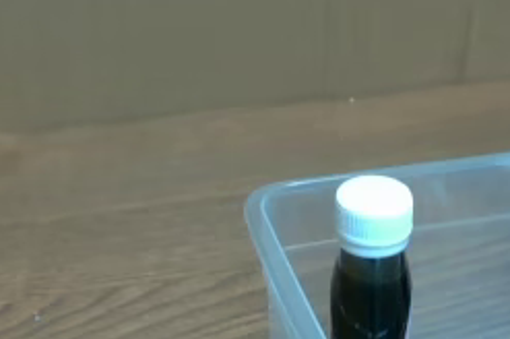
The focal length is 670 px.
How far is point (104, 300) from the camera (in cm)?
39.0
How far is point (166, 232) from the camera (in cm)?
45.4
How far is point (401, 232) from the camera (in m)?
0.25
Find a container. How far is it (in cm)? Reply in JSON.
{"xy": [484, 216], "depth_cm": 33.3}
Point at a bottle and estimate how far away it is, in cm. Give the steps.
Position in the image: (372, 199)
Edge pixels: (333, 276), (410, 278)
Size in the image = √((410 - 333)² + (278 - 276)²) = 77 px
Real size ≈ 3.0 cm
Depth = focal length × real size / size in the image = 670 × 3.0 / 77 = 26.1 cm
